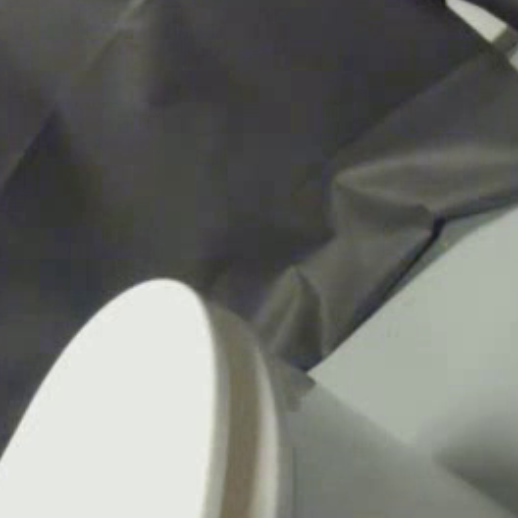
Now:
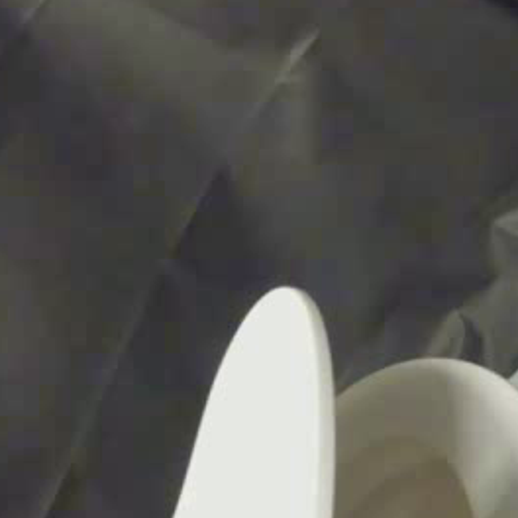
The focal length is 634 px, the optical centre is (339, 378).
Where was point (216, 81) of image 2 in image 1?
[55, 26]
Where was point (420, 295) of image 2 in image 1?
[255, 251]
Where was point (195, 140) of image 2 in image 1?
[26, 86]
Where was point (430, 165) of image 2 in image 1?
[267, 117]
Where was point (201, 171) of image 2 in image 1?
[29, 118]
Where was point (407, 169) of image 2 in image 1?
[242, 121]
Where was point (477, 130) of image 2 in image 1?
[319, 82]
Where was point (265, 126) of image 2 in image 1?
[99, 73]
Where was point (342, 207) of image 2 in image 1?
[171, 158]
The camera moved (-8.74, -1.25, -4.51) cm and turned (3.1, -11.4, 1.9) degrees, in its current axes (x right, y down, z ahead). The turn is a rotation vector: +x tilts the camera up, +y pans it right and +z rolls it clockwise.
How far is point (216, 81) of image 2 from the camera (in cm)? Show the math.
Match in image 1: (55, 26)
Lens distortion: too large to triangulate
Depth by eye ≈ 81.8 cm
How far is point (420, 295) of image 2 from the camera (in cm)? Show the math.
Match in image 1: (255, 251)
Lens distortion: too large to triangulate
Depth by eye ≈ 108.6 cm
